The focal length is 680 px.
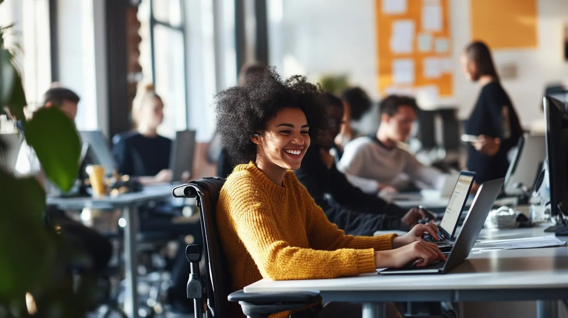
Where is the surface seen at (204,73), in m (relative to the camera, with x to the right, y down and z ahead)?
(-0.95, -1.02, 8.12)

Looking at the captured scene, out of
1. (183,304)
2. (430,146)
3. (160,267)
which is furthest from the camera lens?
(430,146)

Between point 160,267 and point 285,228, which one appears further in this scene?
point 160,267

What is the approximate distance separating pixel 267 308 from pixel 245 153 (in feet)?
1.87

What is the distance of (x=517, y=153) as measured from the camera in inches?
122

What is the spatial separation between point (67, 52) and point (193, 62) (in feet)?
9.96

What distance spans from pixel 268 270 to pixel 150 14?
204 inches

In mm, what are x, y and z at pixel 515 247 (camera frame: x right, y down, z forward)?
(614, 235, 1800)

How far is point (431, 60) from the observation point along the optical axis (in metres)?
9.62

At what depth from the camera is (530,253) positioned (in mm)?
1690

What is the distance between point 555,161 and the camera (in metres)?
2.03

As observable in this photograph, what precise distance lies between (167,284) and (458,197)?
2936mm

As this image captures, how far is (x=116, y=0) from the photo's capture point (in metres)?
5.14

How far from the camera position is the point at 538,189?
2518 mm

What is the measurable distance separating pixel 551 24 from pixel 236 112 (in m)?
8.61

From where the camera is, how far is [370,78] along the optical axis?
9.79m

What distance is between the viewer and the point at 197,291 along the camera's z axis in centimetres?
156

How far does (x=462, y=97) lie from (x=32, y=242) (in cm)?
937

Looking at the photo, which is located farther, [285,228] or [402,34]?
[402,34]

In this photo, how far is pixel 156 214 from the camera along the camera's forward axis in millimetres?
4367

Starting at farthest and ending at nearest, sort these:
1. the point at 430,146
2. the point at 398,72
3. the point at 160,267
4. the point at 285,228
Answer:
the point at 398,72, the point at 430,146, the point at 160,267, the point at 285,228

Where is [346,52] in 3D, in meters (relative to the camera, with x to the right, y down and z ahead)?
(0.92, -1.56, 9.91)

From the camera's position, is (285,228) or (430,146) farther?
(430,146)
